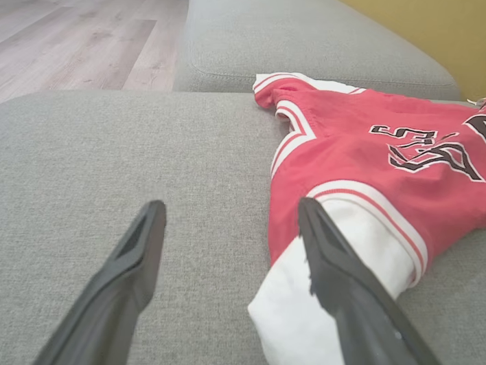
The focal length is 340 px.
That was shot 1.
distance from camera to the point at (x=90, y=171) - 27.1 cm
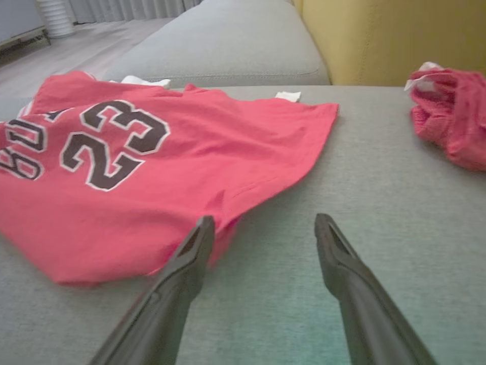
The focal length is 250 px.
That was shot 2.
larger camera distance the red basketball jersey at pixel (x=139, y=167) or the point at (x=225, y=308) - The red basketball jersey at pixel (x=139, y=167)
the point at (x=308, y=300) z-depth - 14.1 cm
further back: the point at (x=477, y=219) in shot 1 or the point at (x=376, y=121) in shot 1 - The point at (x=376, y=121) in shot 1
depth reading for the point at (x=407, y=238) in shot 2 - 16.2 cm
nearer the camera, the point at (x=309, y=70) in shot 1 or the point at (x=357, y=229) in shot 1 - The point at (x=357, y=229) in shot 1
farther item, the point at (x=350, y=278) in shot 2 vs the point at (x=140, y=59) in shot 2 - The point at (x=140, y=59) in shot 2
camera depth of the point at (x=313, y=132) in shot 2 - 25.1 cm
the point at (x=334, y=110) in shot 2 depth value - 27.5 cm
